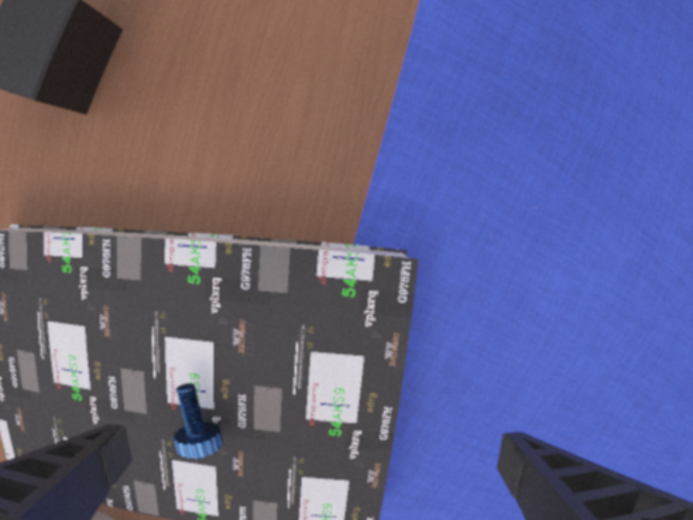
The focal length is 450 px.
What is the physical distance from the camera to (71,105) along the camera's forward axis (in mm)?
157

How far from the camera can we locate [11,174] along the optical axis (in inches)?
6.92

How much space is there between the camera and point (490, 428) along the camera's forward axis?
0.652 feet

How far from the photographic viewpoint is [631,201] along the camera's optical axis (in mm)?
184

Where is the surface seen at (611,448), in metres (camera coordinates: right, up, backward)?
(0.150, -0.102, -0.203)

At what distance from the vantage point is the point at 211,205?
18.1 cm

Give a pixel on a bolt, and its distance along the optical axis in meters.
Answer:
[195,430], 0.152 meters

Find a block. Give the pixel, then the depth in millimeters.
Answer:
(47,48), 128 millimeters

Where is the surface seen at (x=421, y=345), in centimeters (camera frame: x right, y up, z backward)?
(3.3, -3.7, -19.2)

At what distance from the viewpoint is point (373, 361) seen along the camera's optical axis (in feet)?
0.54

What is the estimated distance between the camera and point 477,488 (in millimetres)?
204

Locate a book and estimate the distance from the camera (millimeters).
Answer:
(218, 328), 160 millimeters

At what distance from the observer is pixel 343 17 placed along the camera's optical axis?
0.17 meters

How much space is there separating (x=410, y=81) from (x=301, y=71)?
0.04 m

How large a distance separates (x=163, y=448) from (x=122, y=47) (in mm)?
180
